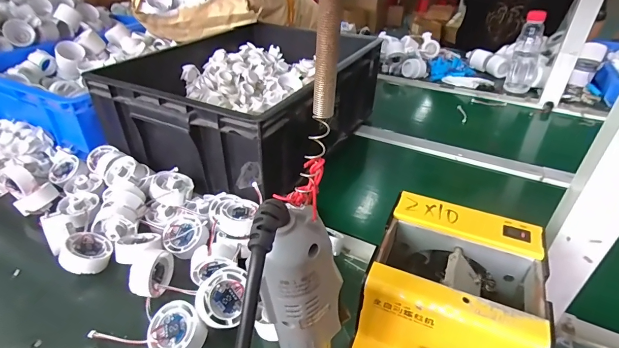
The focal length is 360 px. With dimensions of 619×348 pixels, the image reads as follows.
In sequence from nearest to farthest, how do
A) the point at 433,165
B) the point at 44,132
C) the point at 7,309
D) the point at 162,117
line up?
the point at 7,309 → the point at 162,117 → the point at 44,132 → the point at 433,165

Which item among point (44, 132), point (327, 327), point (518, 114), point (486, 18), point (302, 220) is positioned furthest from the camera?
point (486, 18)

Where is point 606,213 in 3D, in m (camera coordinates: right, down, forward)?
(0.247, 0.033, 0.303)

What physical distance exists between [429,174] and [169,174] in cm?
180.2

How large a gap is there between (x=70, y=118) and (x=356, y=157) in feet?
1.810

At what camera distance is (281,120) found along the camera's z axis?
49.1cm

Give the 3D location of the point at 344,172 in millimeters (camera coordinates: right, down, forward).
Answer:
(76, -3, 781)

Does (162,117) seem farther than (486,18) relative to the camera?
No

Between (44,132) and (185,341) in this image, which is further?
(44,132)

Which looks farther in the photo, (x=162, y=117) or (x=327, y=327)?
(x=162, y=117)

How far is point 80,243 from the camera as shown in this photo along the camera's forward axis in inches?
17.92

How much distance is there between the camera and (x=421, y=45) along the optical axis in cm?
115.6

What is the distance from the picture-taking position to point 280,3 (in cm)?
94.2

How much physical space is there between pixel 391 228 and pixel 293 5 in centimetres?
89.3

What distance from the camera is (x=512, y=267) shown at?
0.305m

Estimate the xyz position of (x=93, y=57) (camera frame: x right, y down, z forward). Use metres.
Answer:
(-0.514, -0.278, 0.857)

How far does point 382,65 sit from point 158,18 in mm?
626

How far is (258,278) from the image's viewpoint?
129mm

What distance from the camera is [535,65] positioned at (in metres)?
0.948

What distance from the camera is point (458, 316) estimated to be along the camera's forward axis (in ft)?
0.810

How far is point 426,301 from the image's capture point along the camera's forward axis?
255 mm

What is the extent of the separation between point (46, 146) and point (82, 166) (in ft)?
0.376

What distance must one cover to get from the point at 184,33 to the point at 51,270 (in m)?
0.603
